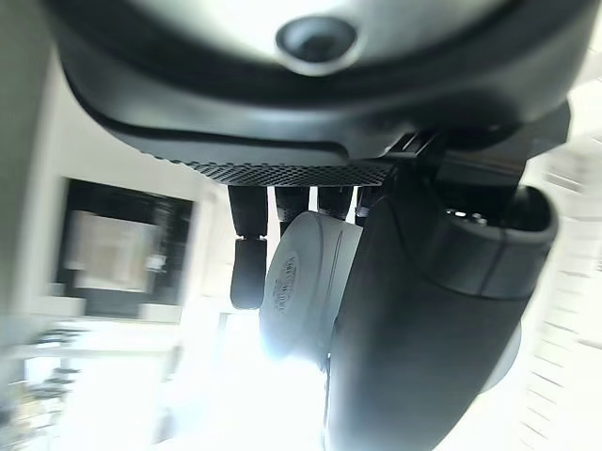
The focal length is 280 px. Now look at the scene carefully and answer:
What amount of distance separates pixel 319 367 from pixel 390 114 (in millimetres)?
83

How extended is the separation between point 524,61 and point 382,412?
3.07 inches

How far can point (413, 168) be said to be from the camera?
6.2cm

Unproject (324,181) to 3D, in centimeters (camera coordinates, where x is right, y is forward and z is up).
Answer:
(0.4, 10.3, 2.0)

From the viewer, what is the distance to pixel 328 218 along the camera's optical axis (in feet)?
0.37

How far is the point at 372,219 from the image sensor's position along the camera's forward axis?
0.07 meters

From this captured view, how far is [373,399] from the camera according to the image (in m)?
0.07

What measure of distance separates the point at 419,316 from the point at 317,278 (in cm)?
4.5

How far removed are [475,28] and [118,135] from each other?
0.07 meters

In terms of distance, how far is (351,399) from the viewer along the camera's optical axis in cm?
7.5

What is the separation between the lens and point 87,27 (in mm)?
42

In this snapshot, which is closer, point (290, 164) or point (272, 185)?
point (290, 164)

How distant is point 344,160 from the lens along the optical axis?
2.62 inches

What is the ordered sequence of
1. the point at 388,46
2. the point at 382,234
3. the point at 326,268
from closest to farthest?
the point at 388,46 → the point at 382,234 → the point at 326,268

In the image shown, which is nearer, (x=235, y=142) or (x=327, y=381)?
(x=235, y=142)

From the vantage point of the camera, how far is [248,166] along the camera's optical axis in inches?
3.11

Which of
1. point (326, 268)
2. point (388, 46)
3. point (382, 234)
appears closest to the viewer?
point (388, 46)

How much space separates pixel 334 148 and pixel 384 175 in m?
0.03

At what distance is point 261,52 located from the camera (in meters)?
0.05

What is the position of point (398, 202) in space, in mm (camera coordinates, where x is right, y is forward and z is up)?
(18, 62, 8)

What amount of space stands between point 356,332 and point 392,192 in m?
0.04

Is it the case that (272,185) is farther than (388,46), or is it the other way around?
(272,185)

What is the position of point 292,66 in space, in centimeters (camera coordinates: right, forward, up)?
(-0.4, 4.7, 2.8)
